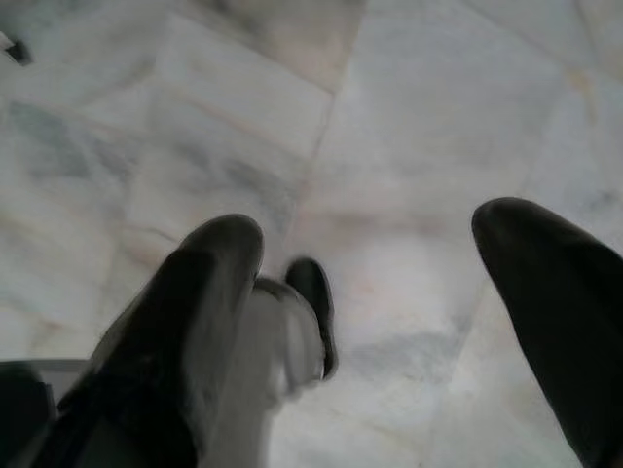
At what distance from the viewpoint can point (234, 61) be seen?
0.635m

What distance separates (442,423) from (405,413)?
0.061 metres

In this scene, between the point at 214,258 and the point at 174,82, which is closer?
the point at 214,258

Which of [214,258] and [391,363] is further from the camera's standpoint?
[391,363]

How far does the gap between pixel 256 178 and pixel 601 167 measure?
21.06 inches

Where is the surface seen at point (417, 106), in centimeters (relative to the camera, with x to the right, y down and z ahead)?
(16.6, -19.6, 61.2)

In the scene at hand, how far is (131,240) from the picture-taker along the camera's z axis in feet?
2.212

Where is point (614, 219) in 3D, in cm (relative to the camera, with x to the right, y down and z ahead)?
(46.5, -1.9, 59.7)

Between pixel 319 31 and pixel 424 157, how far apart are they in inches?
10.24

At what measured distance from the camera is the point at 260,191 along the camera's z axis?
0.644 m

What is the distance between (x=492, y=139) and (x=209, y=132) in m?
0.451

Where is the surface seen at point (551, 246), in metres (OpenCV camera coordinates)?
(0.047, 0.003, 0.076)

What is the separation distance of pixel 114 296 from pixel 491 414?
66.0 centimetres

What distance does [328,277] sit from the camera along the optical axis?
0.640 m

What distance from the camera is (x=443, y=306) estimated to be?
0.623 metres

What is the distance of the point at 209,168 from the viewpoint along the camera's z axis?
2.134 feet

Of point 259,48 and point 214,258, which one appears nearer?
point 214,258

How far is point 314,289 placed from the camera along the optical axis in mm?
615

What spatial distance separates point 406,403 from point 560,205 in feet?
1.299

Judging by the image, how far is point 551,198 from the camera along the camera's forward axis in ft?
1.978

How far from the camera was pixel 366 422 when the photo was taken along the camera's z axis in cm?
64.7
